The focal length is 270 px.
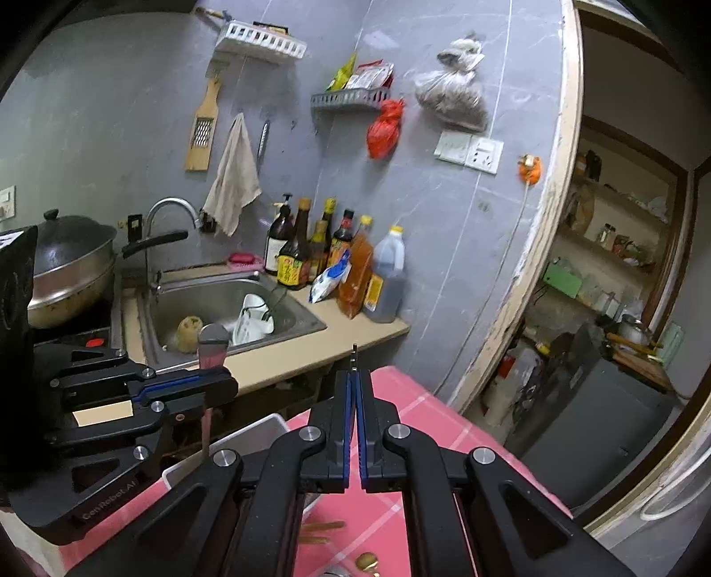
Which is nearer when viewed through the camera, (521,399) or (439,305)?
(439,305)

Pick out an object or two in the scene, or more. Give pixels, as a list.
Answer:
- doorway (622, 266)
- slim metal stem (355, 355)
- lidded wok (66, 271)

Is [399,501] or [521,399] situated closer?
[399,501]

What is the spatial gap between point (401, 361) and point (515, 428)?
44.78 inches

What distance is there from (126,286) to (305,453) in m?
0.793

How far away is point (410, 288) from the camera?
736 mm

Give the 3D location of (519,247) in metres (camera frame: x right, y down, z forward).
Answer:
(0.375, -0.140, 0.515)

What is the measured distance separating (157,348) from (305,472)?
1.709 feet

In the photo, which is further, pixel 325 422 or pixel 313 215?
pixel 313 215

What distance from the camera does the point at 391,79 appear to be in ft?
1.995

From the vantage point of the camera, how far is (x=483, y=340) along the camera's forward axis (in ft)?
2.022

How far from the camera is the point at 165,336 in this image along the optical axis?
636 mm

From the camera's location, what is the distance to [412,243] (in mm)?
708

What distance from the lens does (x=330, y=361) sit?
1.838 feet

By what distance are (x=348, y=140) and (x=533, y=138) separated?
1.918 ft

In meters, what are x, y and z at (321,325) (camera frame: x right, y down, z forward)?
(-0.070, 0.038, 0.647)

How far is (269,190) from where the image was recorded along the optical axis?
0.812 meters

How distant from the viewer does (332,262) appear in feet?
2.733
